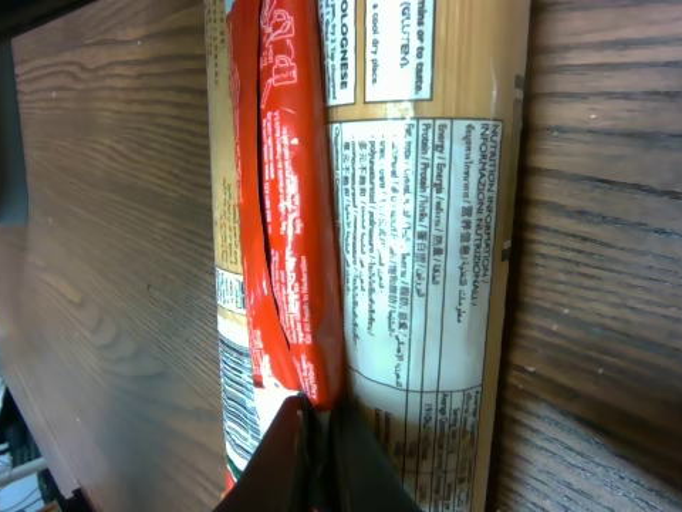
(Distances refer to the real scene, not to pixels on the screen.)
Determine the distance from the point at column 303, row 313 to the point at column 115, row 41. 21 centimeters
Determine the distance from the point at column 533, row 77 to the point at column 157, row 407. 24 centimeters
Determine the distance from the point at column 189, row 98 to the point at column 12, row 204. 31 centimeters
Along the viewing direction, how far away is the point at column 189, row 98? 18 centimeters
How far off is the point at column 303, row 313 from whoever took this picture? 9 centimeters
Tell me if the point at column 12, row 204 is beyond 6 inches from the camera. yep
